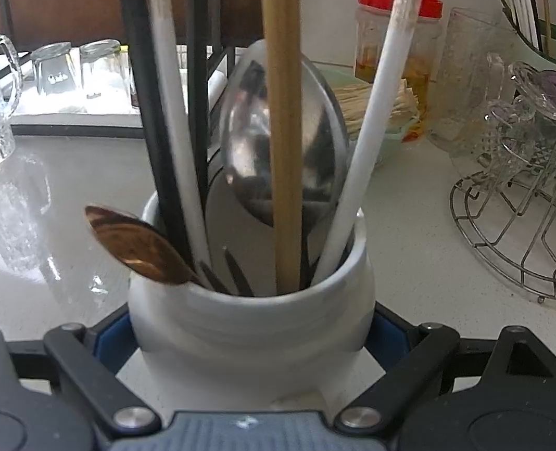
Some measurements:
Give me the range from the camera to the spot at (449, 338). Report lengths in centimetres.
8.3cm
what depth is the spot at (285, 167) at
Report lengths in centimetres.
8.0cm
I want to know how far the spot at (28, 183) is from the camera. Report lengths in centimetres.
31.2cm
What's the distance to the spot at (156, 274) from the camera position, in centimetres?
8.0cm
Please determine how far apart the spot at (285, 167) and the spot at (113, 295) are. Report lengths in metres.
0.194m
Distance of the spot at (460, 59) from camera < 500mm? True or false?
true
